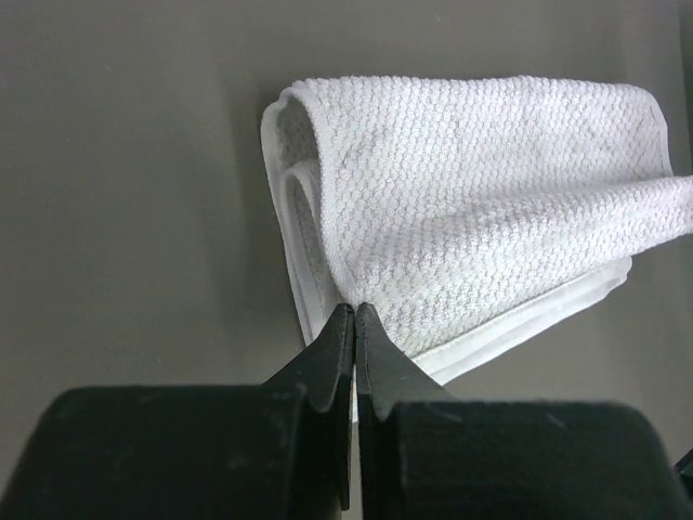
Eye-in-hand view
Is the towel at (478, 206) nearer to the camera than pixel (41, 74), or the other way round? Checking pixel (41, 74) against the towel at (478, 206), the one with less depth is pixel (41, 74).
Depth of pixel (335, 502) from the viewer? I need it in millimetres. Relative to the camera, pixel (335, 502) sits at a depth of 72 millimetres.
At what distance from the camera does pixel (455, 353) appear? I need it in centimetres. Seen from the camera, pixel (455, 353) lies at a depth of 21.7 centimetres.
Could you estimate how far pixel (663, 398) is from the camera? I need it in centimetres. From the viewpoint of this photo, pixel (663, 398) is 33.9 centimetres away.
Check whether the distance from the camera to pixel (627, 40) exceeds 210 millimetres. Yep
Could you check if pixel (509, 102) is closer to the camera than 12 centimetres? Nope
